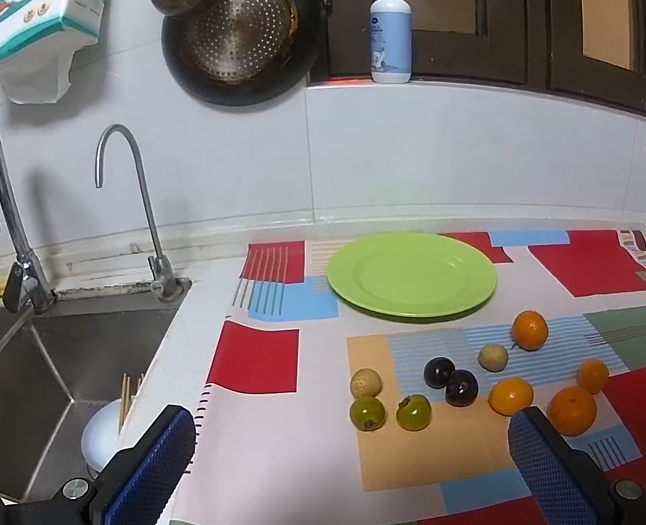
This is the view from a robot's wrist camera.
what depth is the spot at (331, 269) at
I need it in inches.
19.5 inches.
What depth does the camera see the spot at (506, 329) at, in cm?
38.1 centimetres.
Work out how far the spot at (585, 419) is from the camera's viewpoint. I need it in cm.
23.0 centimetres.
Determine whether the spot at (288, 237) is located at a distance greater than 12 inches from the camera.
Yep.
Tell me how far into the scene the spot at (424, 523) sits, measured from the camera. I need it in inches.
8.0 inches.
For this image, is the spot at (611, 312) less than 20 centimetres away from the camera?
Nope.
